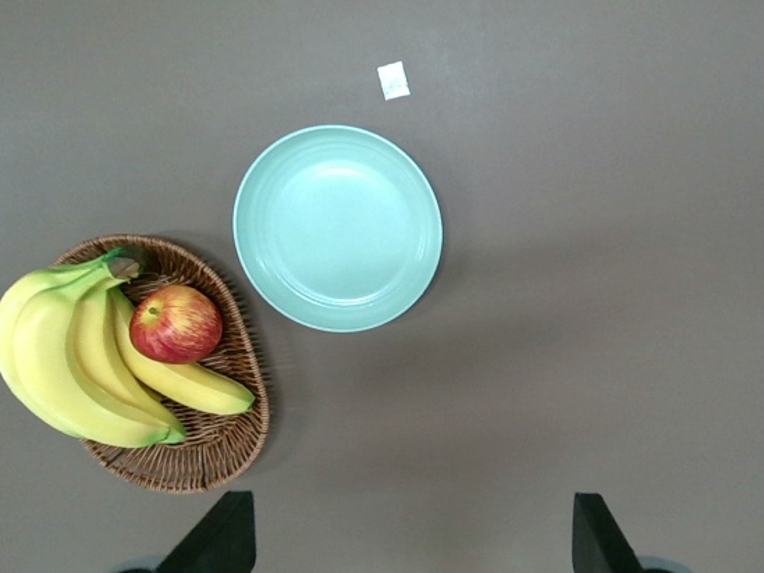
Question: If the gripper visits the apple and then comes home, is the outward part of the trip rightward as seen from the wrist camera?
Answer: no

Question: Laying a cloth over one half of the frame, right or left, which half leaves the apple covered?
Answer: left

